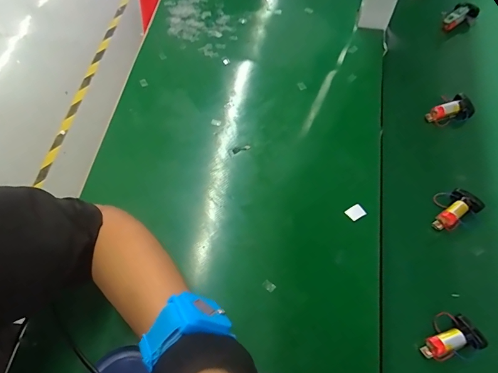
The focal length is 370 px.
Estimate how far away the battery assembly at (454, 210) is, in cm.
40.0
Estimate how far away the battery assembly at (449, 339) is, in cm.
34.0
